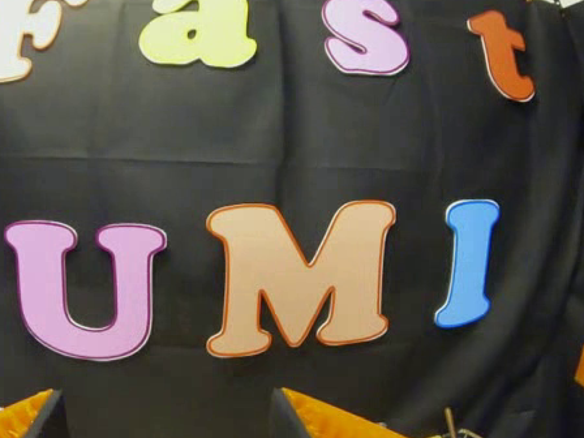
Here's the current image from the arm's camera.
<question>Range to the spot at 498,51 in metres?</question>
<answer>0.793</answer>
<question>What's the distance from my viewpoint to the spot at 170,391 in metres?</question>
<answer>0.692</answer>
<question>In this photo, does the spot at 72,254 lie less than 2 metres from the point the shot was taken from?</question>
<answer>yes</answer>
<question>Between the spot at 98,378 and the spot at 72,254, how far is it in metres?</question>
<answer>0.280</answer>
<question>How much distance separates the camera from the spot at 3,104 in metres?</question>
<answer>0.641</answer>
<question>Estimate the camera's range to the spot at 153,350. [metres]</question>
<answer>0.685</answer>
